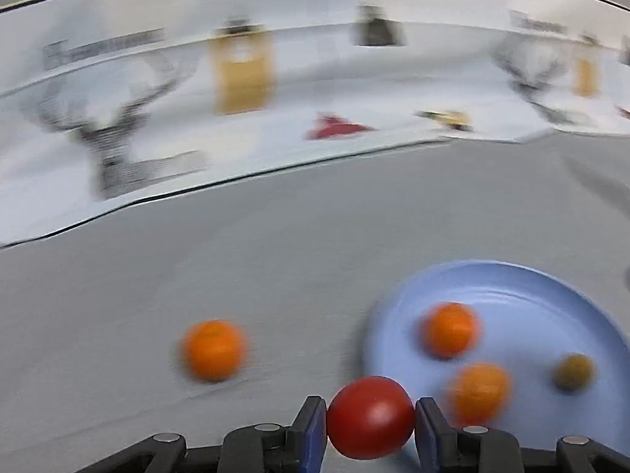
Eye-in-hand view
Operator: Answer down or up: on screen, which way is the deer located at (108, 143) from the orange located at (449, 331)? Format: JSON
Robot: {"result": "up"}
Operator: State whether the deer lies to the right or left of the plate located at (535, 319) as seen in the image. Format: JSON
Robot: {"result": "left"}
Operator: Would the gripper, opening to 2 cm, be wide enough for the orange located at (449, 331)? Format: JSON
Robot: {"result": false}
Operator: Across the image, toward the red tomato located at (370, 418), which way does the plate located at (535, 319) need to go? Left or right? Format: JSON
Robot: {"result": "left"}
